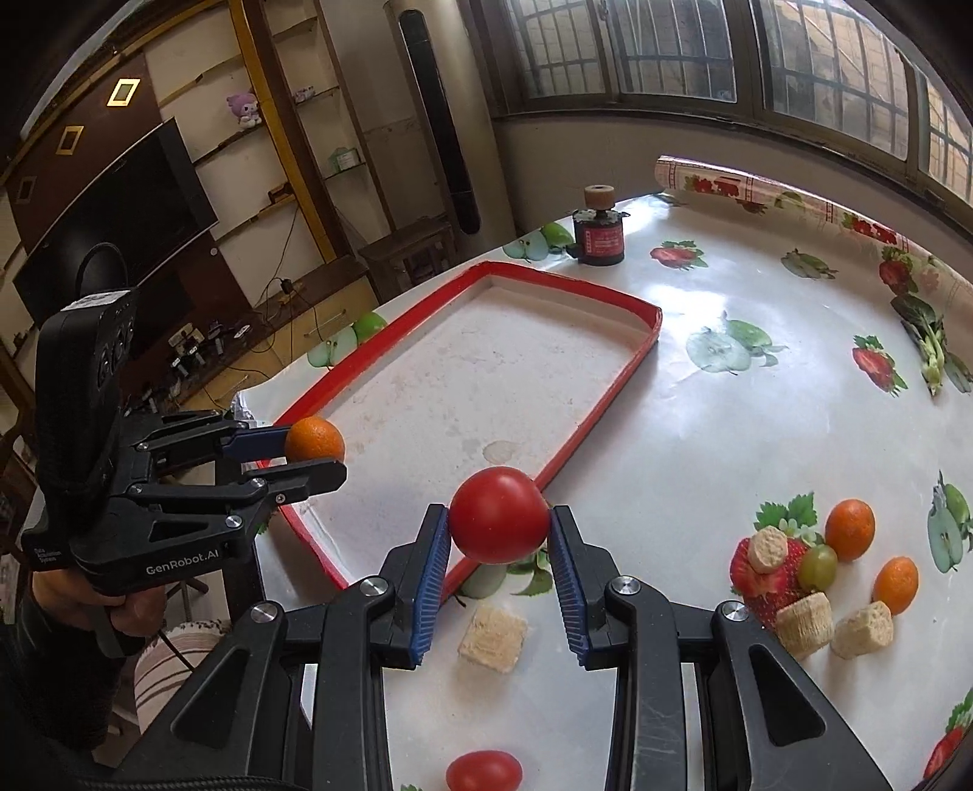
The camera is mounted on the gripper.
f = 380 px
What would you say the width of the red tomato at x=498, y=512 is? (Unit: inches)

1.2 in

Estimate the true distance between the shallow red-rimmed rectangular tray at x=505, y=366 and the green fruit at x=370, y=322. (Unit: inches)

6.7 in

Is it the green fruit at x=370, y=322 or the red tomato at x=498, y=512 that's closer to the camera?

the red tomato

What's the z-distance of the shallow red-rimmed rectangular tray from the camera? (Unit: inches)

11.9 in

